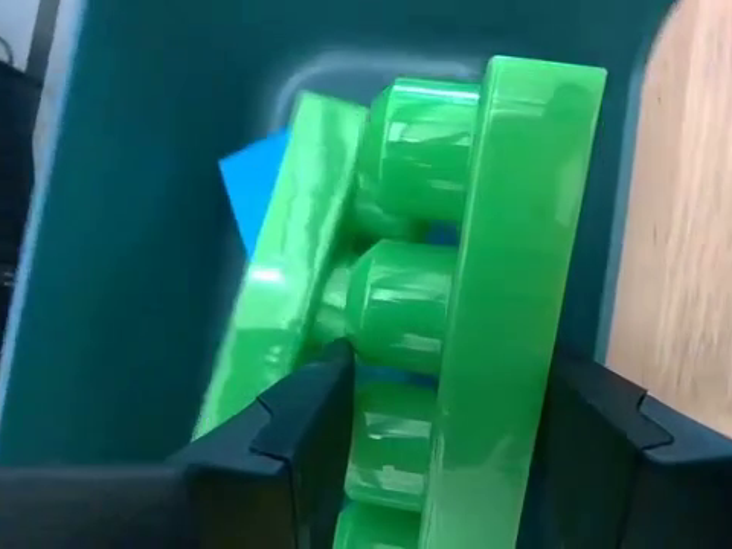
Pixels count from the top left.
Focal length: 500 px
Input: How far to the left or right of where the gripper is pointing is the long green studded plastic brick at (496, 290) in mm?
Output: Right 9 millimetres
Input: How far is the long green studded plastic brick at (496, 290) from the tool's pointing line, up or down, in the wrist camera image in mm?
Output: Up 25 millimetres
